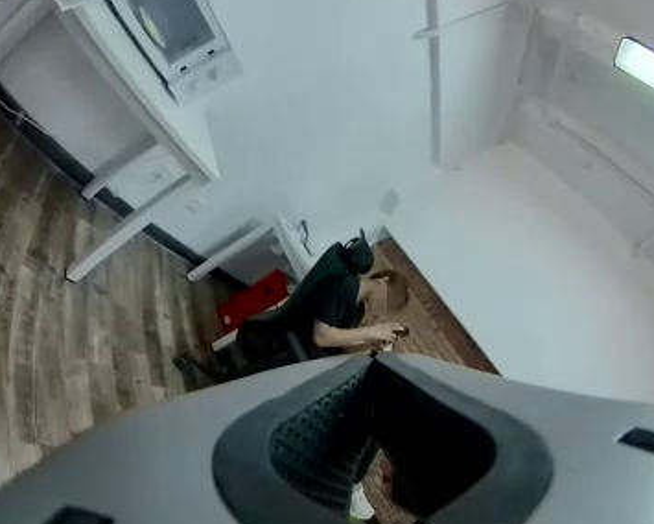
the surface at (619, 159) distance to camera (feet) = 4.8
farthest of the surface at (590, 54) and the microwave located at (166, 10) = surface at (590, 54)
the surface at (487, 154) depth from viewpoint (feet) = 8.1
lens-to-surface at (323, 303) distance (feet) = 4.5
